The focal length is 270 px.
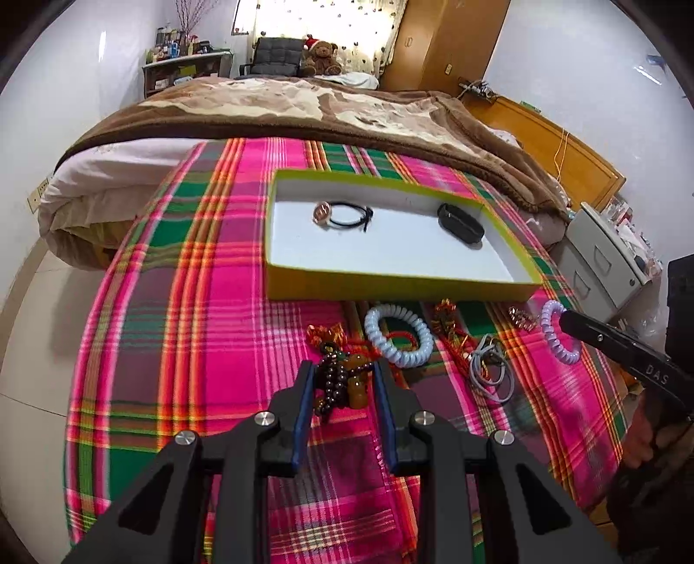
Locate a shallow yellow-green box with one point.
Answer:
(391, 284)

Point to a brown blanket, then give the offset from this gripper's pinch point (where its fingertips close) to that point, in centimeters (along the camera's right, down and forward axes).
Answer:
[304,104], offset (-14.7, -77.6, 68.4)

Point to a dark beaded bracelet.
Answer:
(334, 382)

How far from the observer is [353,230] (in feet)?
0.834

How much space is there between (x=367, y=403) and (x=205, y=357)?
0.339 ft

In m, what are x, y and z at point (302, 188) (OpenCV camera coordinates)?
(-0.044, -0.119, 0.269)

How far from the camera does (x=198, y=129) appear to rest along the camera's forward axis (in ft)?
1.390

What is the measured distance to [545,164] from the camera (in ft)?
3.413

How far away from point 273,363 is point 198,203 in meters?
0.192

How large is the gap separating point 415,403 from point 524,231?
446 mm

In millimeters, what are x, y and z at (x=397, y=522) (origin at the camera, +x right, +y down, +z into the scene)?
(31, 126, 109)

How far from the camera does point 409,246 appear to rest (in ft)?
0.850

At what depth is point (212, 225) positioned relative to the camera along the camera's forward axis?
221mm

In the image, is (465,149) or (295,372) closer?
(295,372)

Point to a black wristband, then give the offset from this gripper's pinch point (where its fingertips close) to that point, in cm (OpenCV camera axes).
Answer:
[461,222], offset (14.1, -12.5, 15.6)

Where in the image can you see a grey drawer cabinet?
(607, 260)

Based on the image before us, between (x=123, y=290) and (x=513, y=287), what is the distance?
1.131 ft

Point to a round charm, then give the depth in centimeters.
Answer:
[343, 214], 26.8 centimeters

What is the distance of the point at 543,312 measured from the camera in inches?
5.93

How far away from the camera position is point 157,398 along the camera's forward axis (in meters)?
0.122

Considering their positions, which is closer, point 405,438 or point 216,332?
point 405,438

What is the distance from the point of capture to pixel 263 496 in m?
0.052

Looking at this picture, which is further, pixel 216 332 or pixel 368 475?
pixel 216 332
